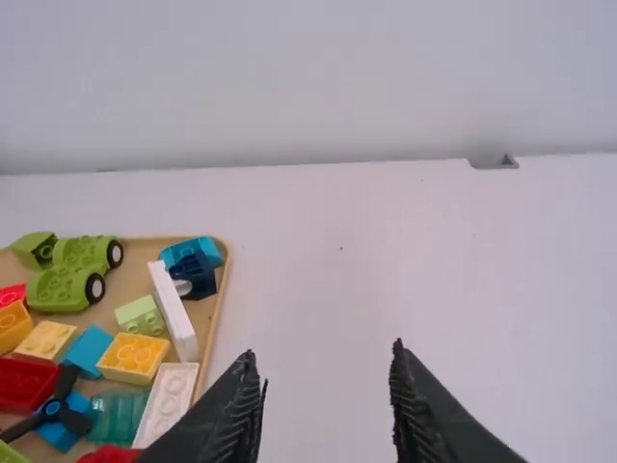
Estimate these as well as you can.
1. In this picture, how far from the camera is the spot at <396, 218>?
17.6 inches
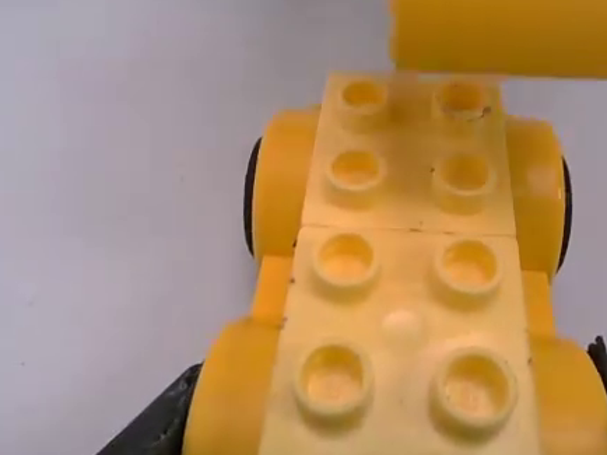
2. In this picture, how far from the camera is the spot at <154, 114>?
6.1 inches
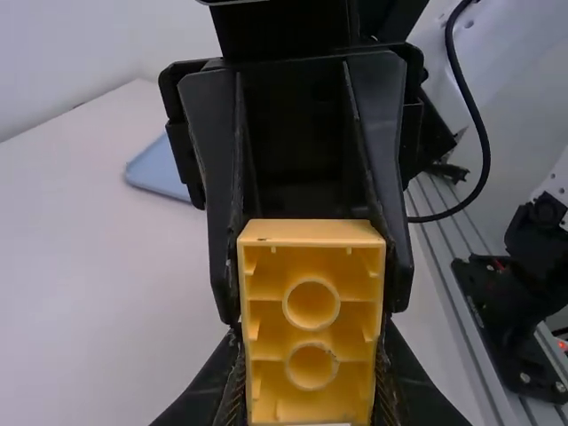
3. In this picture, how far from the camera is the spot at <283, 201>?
5.6 inches
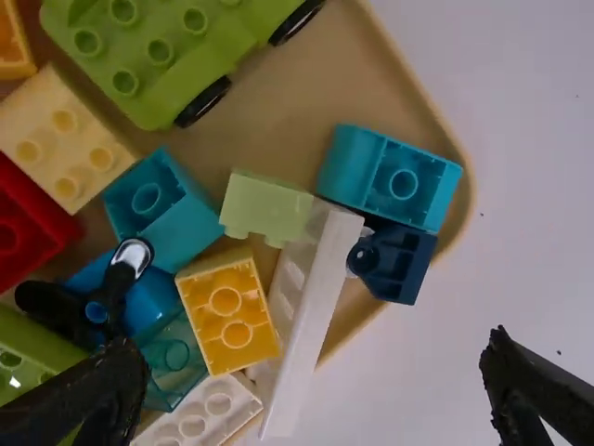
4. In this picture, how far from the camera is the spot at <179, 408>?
6.6 inches
